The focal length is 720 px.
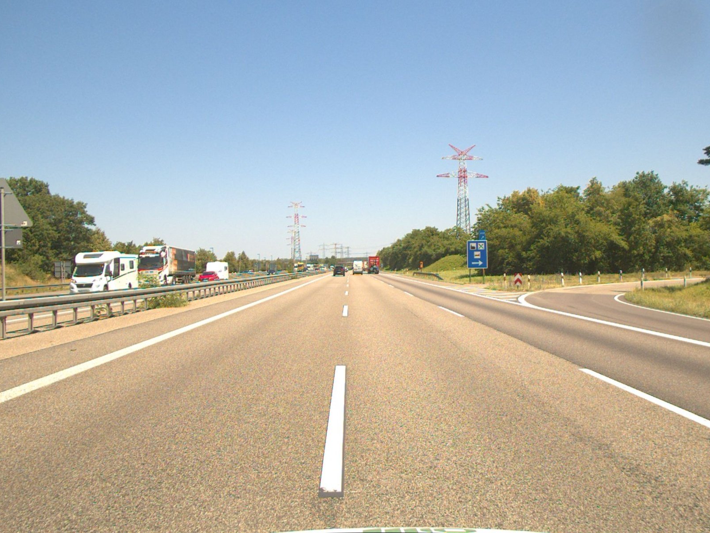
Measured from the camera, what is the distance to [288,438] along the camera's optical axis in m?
6.50

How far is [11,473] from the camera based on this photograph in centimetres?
535

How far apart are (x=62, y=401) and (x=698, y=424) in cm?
682

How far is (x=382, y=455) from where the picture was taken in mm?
5825

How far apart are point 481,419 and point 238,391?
3086 millimetres

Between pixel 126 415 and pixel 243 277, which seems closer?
pixel 126 415

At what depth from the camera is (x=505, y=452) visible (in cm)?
589

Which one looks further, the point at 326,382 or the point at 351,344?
the point at 351,344

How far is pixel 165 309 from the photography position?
25092 mm

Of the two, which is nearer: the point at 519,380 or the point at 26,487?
the point at 26,487

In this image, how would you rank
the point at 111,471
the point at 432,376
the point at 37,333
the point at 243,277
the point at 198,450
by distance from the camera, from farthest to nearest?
the point at 243,277
the point at 37,333
the point at 432,376
the point at 198,450
the point at 111,471

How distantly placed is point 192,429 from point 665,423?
184 inches

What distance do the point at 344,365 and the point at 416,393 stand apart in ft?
9.36

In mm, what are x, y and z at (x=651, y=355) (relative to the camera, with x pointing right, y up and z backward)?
(5232, -1508, -12478)

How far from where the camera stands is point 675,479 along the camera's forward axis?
16.7ft

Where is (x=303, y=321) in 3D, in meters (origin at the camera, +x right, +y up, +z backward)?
(-1.40, -1.43, -19.49)

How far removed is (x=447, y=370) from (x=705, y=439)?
4639 mm

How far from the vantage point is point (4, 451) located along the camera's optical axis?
19.5 ft

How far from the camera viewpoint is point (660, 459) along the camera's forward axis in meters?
5.66

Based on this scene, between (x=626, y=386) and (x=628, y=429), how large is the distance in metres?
2.55

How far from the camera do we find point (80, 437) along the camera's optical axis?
21.3 feet

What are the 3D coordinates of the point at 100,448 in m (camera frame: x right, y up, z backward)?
(-2.12, -1.45, -6.07)

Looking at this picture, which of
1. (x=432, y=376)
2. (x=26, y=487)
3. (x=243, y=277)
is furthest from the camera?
(x=243, y=277)
